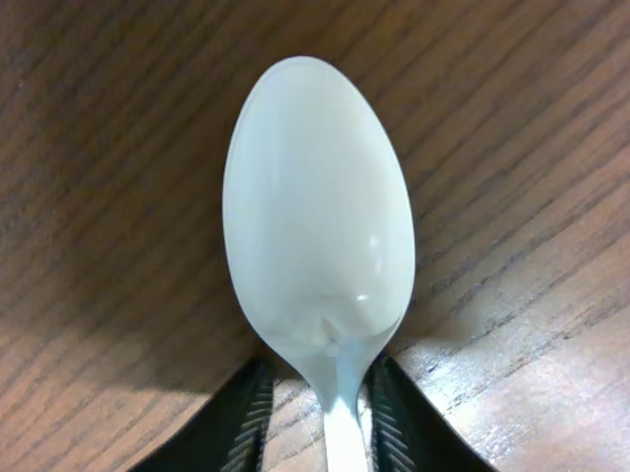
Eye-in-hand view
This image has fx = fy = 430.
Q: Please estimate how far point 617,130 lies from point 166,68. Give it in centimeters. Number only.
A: 8.4
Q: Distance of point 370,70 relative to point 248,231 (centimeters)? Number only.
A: 3.7
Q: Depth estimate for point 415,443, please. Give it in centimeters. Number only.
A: 6.3
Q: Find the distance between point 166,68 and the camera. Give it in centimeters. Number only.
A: 7.8
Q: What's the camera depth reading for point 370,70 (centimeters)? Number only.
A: 7.6
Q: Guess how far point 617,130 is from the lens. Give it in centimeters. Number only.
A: 7.8
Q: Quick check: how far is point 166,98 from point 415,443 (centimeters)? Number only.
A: 7.3
